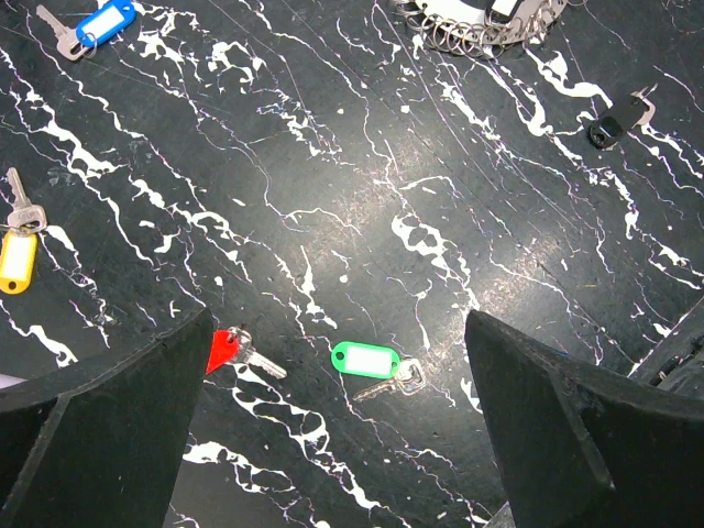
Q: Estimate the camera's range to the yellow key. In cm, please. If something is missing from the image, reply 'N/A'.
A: The distance from the camera to the yellow key is 30.8 cm.
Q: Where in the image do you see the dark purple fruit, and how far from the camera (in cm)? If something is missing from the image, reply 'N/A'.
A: N/A
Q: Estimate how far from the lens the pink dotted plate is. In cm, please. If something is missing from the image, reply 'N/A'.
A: N/A
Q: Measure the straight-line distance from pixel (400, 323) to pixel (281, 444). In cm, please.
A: Measured point to point, pixel (400, 323) and pixel (281, 444) are 12.1 cm apart.
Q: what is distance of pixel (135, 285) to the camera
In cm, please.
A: The estimated depth of pixel (135, 285) from the camera is 31.2 cm.
